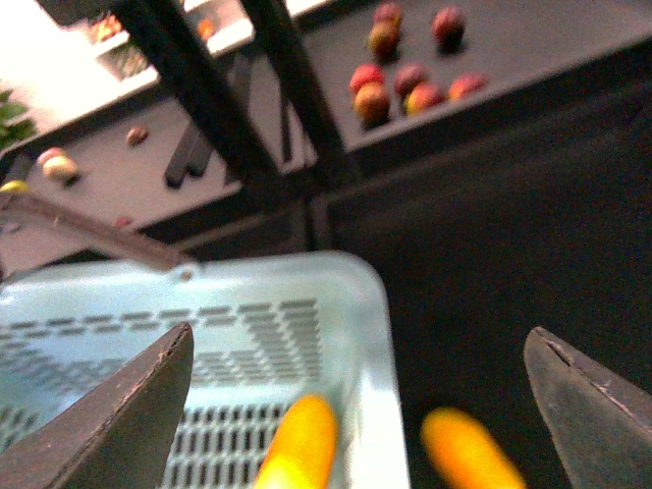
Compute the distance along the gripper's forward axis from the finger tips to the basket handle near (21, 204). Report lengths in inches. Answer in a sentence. Along the tool axis, the basket handle near (21, 204) sits beyond the tool tip by 4.7 inches.
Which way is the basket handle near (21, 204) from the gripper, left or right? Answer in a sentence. To grasp the basket handle near (21, 204), the jaws have to slide left.
